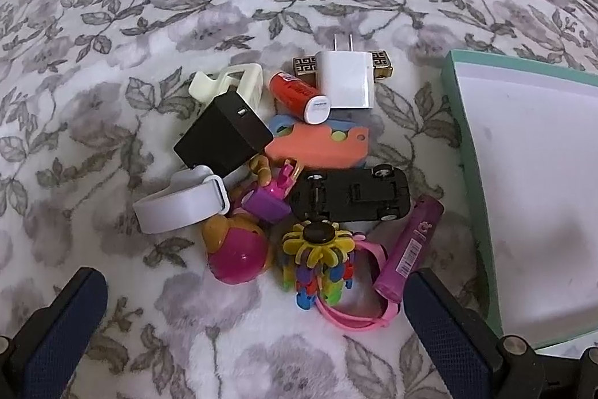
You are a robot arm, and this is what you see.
If someone meant to list the pink ball toy at (237,254) and the white charger at (345,79) from right to left but mistakenly went left to right, which would they name first, the white charger at (345,79) or the pink ball toy at (237,254)? Answer: the pink ball toy
Interpolating halfway from the purple tube at (409,248) toward the black cube charger at (223,133), is the new point to the right or left of where you started? Answer: left
Which side of the black toy car is the inner side, facing the pink ball toy at (237,254), in the image, right or left? Answer: left
